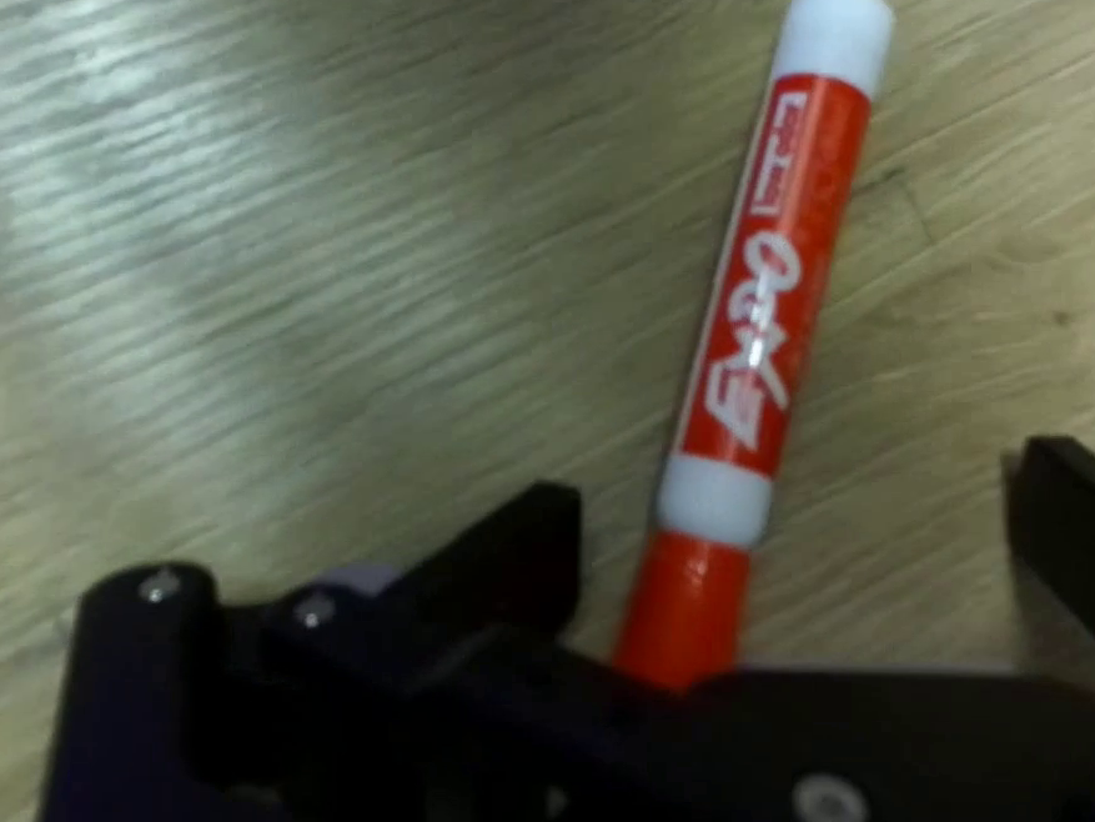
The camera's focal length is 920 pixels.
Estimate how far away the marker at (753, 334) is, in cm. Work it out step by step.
Real span ≈ 1.7 cm
Endpoints: (705, 322), (810, 350)
Span in the image = √((810 - 705)² + (350 - 322)²) = 109 px
Distance from the camera = focal length × real span / span in the image = 920 × 1.7 / 109 = 14.3 cm
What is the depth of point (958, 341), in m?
0.16
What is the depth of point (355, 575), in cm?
13.4
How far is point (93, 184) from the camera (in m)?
0.14
